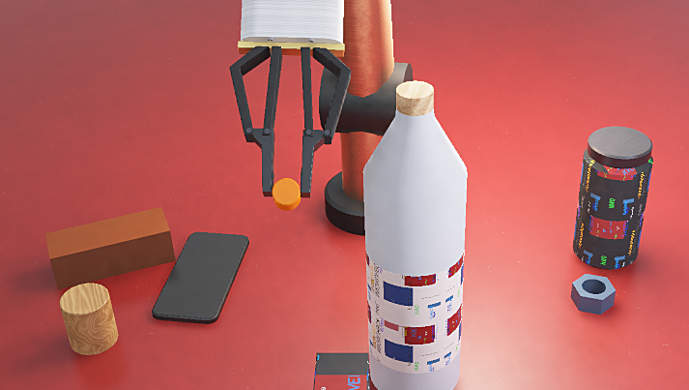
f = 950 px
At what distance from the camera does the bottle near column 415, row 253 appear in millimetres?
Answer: 803 millimeters
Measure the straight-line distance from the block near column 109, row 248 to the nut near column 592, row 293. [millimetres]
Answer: 533 millimeters
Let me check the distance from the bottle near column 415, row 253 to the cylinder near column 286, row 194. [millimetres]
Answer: 121 millimeters
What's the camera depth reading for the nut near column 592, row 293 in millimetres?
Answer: 1025 millimeters
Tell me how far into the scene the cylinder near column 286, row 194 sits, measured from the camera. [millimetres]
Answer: 773 millimeters
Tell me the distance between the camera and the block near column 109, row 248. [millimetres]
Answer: 1062 millimeters
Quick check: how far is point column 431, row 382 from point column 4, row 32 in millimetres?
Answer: 1136 millimeters
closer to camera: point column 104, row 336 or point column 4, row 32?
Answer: Point column 104, row 336
